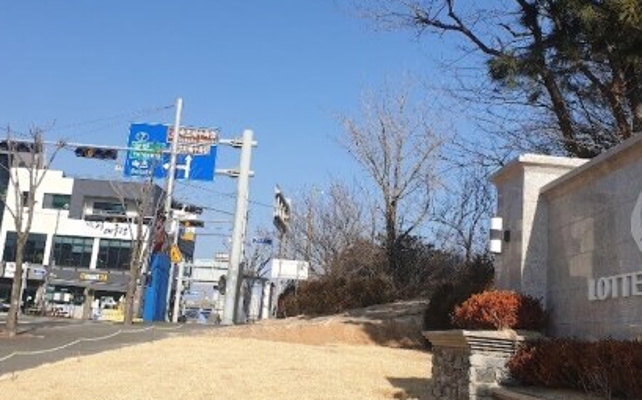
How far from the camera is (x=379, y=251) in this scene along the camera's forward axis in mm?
26442

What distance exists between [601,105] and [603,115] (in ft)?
2.45

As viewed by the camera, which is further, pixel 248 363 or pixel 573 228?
pixel 248 363

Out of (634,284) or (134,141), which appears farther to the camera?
(134,141)

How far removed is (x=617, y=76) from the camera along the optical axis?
1341 centimetres

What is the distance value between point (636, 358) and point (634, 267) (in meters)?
1.36

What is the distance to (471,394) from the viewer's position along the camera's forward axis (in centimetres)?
766

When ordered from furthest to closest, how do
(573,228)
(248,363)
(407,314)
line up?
(407,314) > (248,363) > (573,228)

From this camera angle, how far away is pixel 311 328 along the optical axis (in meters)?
20.1

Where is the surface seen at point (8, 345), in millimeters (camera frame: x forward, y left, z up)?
(18043, 6986, -3263)

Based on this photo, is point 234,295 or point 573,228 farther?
point 234,295

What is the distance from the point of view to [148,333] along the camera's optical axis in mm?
24507

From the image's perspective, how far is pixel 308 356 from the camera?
49.4 ft

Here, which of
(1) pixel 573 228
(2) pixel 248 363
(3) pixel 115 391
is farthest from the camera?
(2) pixel 248 363

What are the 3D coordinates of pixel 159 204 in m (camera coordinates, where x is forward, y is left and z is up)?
(39.32, 7.93, -0.23)

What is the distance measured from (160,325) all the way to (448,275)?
13.8 metres

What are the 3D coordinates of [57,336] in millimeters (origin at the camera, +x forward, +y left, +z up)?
(21743, 7115, -3683)

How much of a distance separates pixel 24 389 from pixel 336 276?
14.8 m

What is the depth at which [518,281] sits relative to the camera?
958cm

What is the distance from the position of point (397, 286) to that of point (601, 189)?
1712 centimetres

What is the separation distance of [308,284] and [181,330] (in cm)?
477

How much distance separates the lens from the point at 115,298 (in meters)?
63.5

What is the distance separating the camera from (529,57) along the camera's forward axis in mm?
13817
